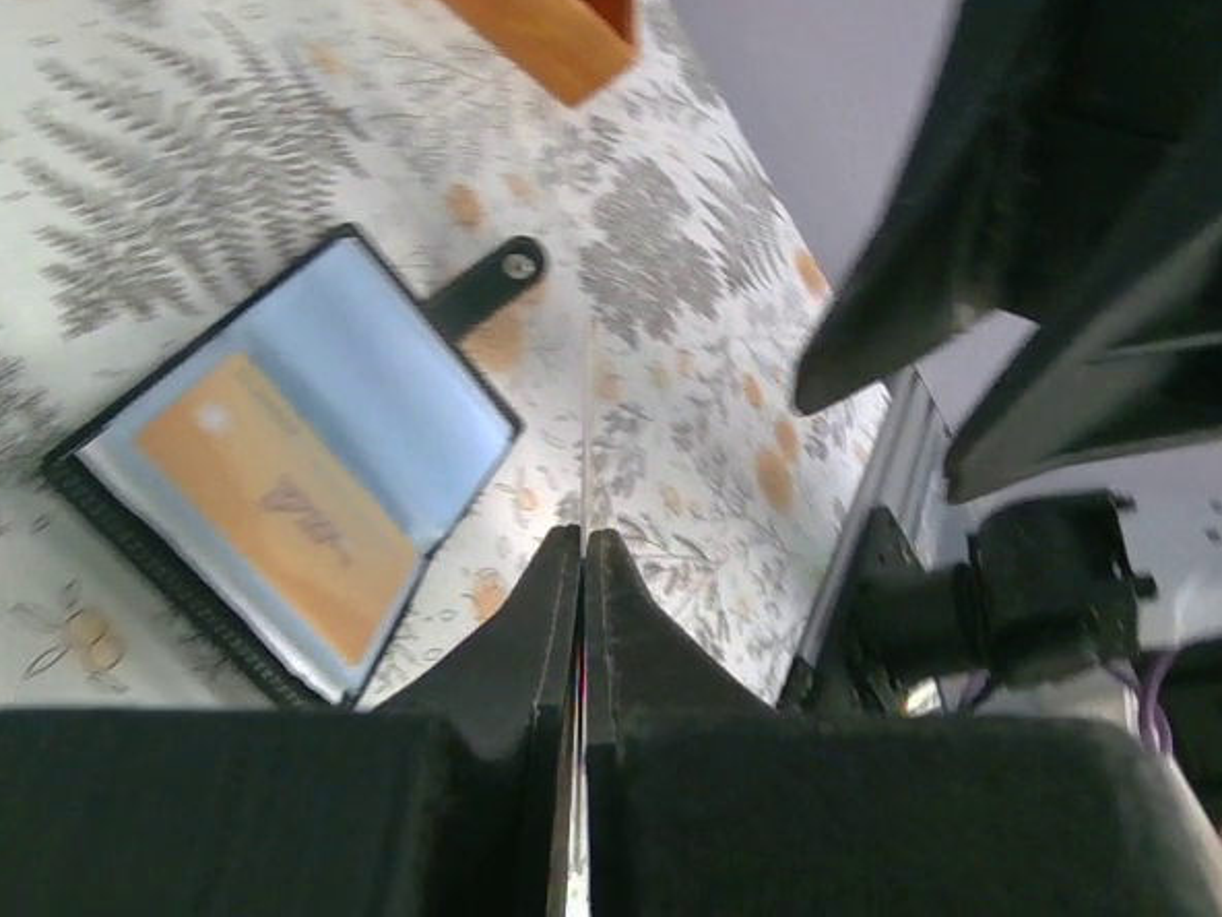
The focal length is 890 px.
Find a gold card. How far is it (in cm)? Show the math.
Pixel: (232, 443)
Opposite edges: (185, 393), (387, 611)
Size in the image = √((387 − 185)² + (611 − 393)²) = 297 px
Real size ≈ 8.4 cm
Distance = focal length × real size / size in the image = 890 × 8.4 / 297 = 25.2 cm
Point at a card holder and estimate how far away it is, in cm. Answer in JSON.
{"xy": [366, 420], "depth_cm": 29.3}
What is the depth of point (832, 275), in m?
0.715
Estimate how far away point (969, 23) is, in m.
0.190
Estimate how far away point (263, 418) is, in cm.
25.8
